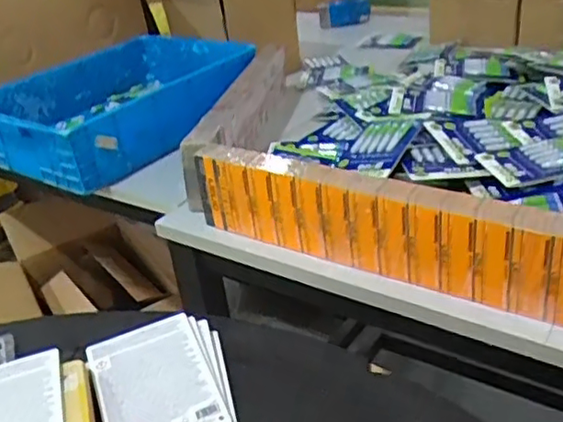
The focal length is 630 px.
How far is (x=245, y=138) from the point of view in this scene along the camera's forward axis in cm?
106.8

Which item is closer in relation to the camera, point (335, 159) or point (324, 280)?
point (324, 280)

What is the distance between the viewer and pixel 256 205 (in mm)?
842

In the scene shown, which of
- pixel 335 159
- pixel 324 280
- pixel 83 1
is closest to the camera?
pixel 324 280

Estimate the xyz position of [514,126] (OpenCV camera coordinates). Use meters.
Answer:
(0.351, -0.128, 0.946)

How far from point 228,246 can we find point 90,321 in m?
0.217

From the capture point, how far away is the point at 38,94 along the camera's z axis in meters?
1.290

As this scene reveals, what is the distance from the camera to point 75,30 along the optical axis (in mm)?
1325

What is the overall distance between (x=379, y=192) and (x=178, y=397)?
31.9cm

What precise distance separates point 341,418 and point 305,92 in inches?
36.03

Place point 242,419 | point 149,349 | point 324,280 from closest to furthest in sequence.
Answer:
point 242,419, point 149,349, point 324,280

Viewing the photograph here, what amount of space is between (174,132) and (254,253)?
411 mm

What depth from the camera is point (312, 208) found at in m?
0.789

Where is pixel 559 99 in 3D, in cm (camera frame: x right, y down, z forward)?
(43.3, -17.4, 97.8)

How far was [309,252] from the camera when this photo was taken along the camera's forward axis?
83.5 centimetres

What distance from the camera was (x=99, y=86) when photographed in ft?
4.582

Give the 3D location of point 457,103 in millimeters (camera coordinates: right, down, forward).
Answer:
(304, -186, 1083)

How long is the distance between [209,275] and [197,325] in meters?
0.286

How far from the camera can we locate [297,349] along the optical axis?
69.8 centimetres

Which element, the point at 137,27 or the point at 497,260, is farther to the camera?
the point at 137,27

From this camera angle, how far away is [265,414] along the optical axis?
0.616 m

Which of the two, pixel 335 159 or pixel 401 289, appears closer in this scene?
pixel 401 289

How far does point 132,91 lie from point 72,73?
176mm
